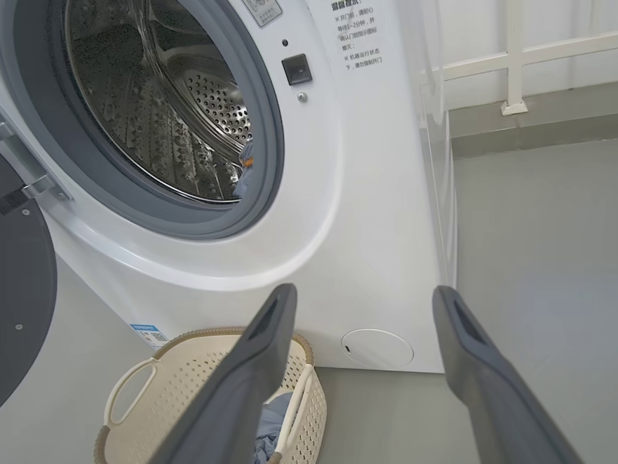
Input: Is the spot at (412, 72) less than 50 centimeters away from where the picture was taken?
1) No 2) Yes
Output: 2)
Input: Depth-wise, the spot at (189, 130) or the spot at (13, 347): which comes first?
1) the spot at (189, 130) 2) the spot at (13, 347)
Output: 2)
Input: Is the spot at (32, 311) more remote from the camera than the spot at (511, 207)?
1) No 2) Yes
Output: 1)
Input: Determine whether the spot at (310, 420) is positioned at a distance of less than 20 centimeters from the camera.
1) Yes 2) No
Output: 2)
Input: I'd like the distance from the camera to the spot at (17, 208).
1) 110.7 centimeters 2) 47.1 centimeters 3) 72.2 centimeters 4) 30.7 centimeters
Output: 2)
